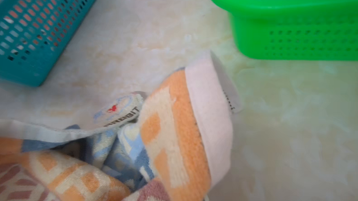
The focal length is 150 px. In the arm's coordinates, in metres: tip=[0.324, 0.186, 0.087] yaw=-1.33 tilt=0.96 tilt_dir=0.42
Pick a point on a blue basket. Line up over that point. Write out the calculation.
Blue basket: at (30, 42)
Where the gripper would land: (202, 191)
Offset right in the image ≈ -0.264 m
Offset up in the image ≈ 0.206 m
Image right, in the arm's axes = (cos(yaw), sin(yaw)) = (cos(-1.33), sin(-1.33)) = (0.238, -0.971)
Image up, in the arm's axes = (-sin(yaw), cos(yaw)) = (0.971, 0.238)
Move = offset right * image right + offset up * image up = -0.264 * (0.238, -0.971) + 0.206 * (0.971, 0.238) = (0.137, 0.305) m
New position = tip + move = (0.324, 0.186) + (0.137, 0.305) = (0.461, 0.491) m
Length of the move = sqrt(0.137^2 + 0.305^2) = 0.334 m
Already lined up (within 0.02 m)? 0.334 >= 0.02, so no
